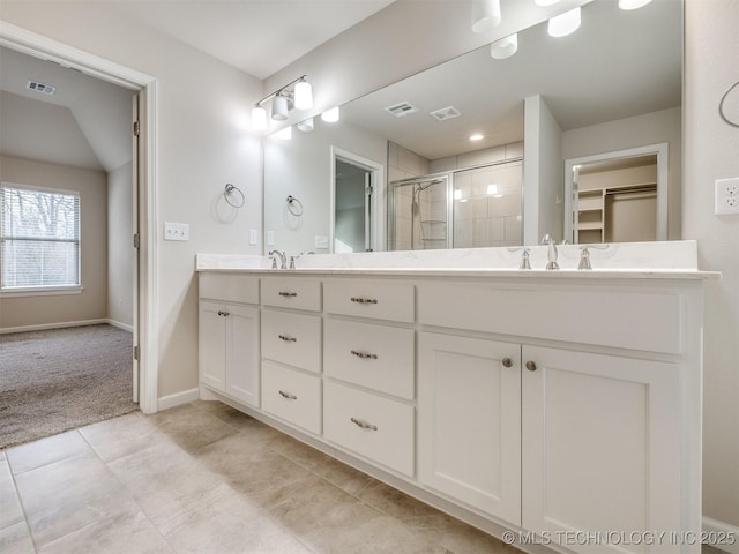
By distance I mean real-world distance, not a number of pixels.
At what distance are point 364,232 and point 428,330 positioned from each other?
1.04m

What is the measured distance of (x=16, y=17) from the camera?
167 centimetres

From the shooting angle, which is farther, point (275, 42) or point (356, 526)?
point (275, 42)

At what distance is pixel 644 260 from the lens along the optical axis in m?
1.26

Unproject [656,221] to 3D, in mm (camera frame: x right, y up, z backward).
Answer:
(1042, 203, -1260)

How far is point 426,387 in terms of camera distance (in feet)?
4.01

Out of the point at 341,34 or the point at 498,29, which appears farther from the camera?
the point at 341,34

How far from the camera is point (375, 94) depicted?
2.02 metres

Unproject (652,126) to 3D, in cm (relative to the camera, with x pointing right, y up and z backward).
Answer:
(105, 56, -128)

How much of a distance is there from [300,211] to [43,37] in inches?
61.6

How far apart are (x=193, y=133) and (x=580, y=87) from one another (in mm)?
2248

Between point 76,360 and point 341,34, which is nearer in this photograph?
point 341,34

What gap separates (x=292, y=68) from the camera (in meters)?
2.49

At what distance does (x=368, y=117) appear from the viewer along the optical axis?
209 centimetres

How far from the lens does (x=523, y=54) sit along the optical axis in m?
1.52

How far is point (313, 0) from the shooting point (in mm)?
1915

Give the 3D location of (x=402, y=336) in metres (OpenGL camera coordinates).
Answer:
(0.12, -0.22, -1.29)

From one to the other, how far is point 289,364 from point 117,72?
1948 mm

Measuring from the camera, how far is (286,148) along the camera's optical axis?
262cm

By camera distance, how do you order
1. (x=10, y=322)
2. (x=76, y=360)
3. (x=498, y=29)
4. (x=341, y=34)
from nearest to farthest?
(x=498, y=29) → (x=341, y=34) → (x=76, y=360) → (x=10, y=322)

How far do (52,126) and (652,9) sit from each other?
19.6ft

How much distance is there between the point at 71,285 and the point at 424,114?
5794mm

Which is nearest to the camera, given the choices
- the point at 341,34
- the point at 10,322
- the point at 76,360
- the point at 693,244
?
the point at 693,244
